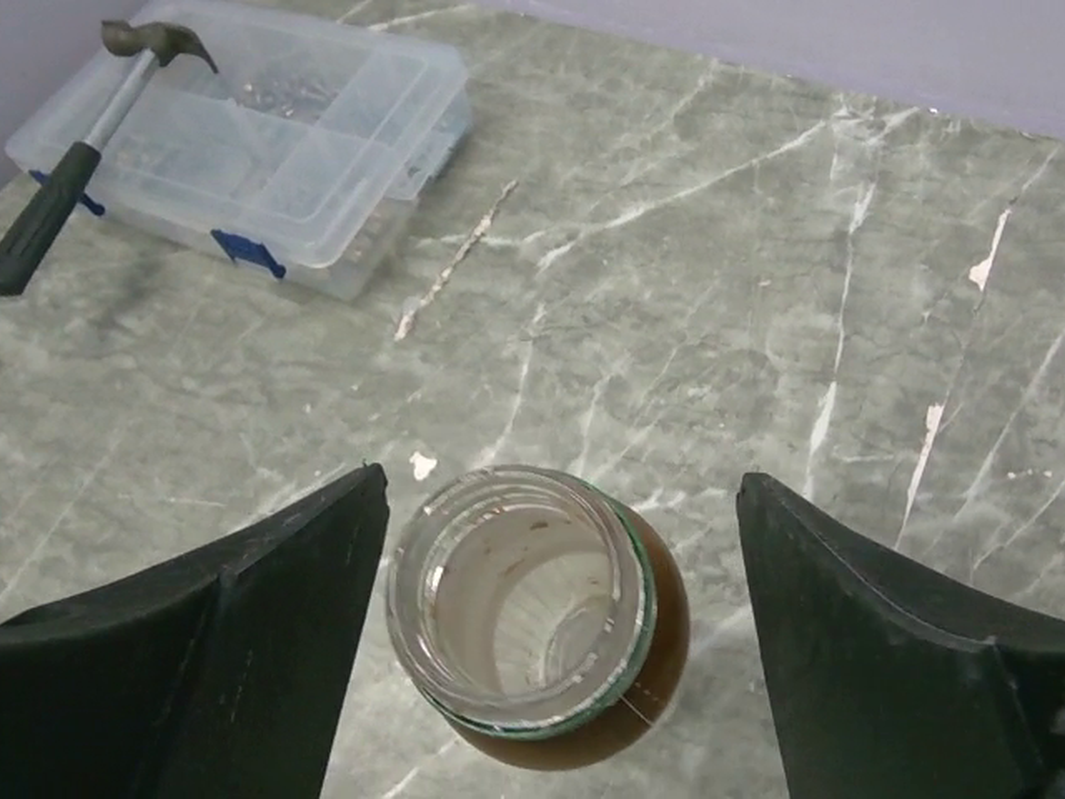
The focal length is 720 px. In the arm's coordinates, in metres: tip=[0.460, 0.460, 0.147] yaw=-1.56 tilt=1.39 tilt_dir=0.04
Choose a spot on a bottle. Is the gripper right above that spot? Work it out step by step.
Bottle: pixel (513, 550)
Spot straight below the gripper: (626, 624)
Error right in the picture ≈ -0.003 m
Error up in the picture ≈ -0.021 m (measured in the arm's xy plane; from this camera angle, the point appears above the landing spot)
Picture right, in the arm's axes = (cos(yaw), sin(yaw)) = (cos(-1.56), sin(-1.56)) = (0.011, -1.000)
Picture up, in the arm's axes = (-sin(yaw), cos(yaw)) = (1.000, 0.011)
Move = error right × picture right + error up × picture up = -0.003 × (0.011, -1.000) + (-0.021) × (1.000, 0.011) = (-0.021, 0.003) m
New position = tip + move = (0.460, 0.460) + (-0.021, 0.003) = (0.439, 0.463) m
Length of the move = √((-0.021)² + 0.003²) = 0.021 m
Lined up (within 0.02 m)? 0.021 ≥ 0.02, so no
